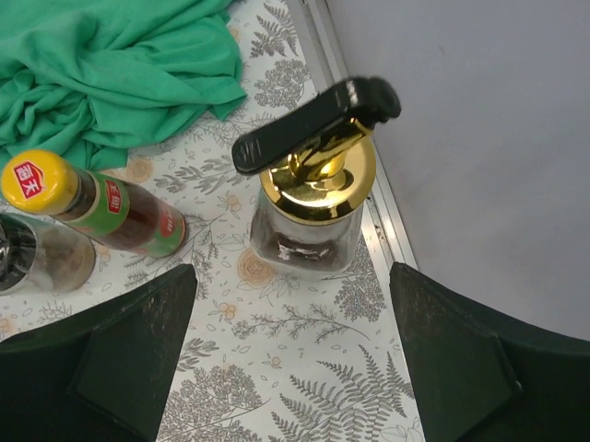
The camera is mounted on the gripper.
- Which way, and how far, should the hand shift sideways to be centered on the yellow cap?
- left by 13 centimetres
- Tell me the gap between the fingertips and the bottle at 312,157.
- approximately 7 centimetres
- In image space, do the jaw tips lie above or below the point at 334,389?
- above
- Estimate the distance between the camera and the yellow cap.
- approximately 18 centimetres
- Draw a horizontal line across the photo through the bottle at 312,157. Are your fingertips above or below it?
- below
